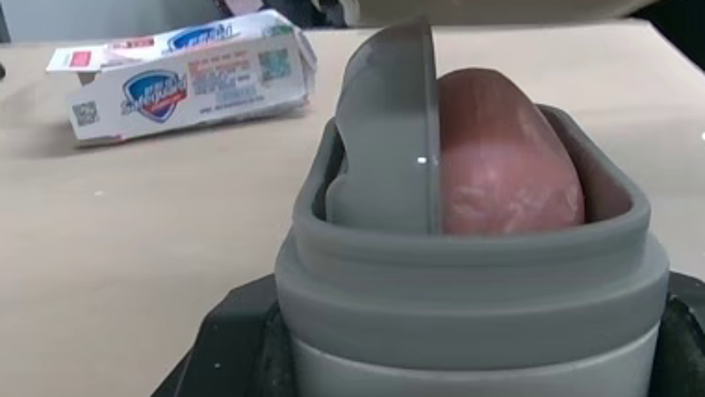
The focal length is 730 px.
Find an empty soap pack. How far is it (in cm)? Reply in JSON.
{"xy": [188, 71], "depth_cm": 34.3}
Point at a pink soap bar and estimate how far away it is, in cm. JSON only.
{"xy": [507, 151], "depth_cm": 7.5}
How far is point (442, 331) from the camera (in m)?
0.065
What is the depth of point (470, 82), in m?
0.083
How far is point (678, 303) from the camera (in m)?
0.076
